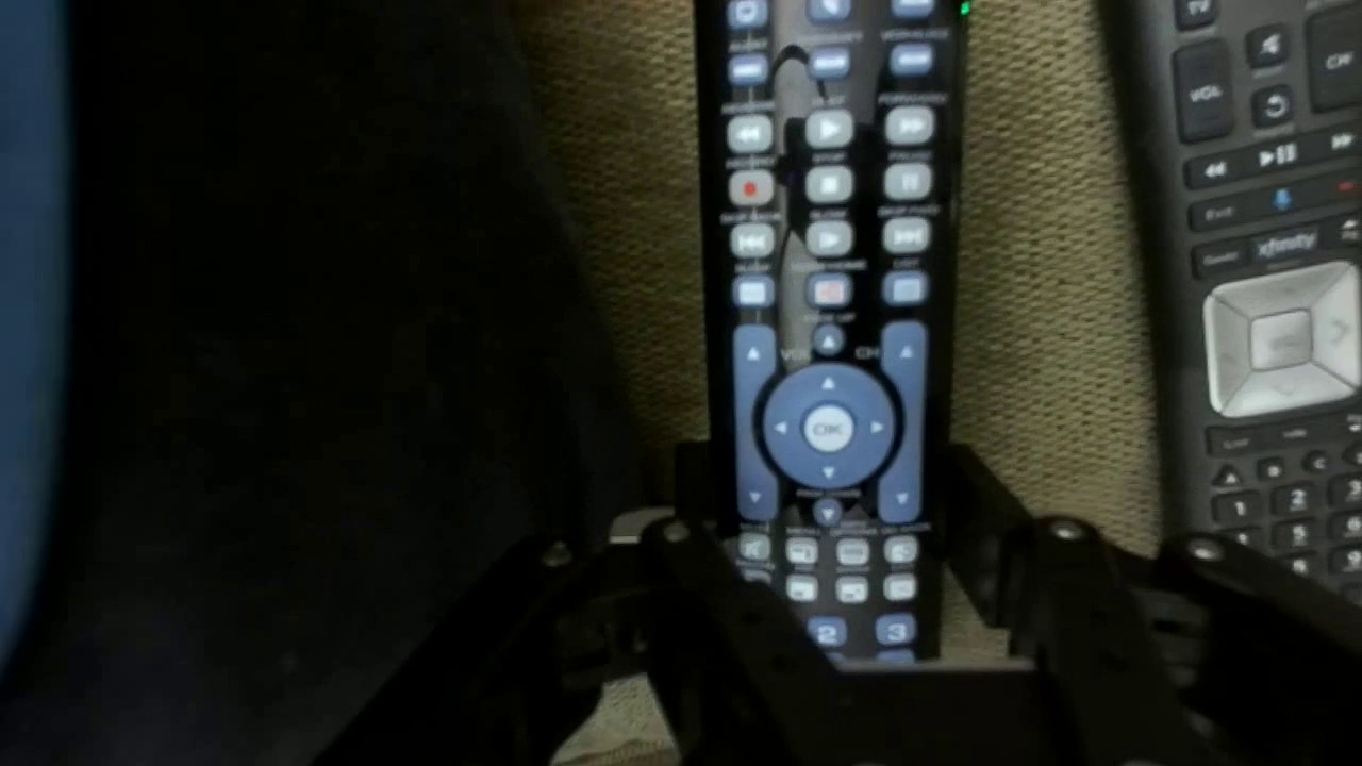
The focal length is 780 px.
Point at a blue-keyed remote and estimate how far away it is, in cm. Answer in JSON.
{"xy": [829, 330], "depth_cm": 14.1}
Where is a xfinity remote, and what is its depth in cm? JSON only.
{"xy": [1276, 340], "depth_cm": 18.4}
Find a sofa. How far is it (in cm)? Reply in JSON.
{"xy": [1047, 278], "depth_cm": 20.6}
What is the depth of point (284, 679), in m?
0.113
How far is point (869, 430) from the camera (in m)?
0.144
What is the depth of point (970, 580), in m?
0.145
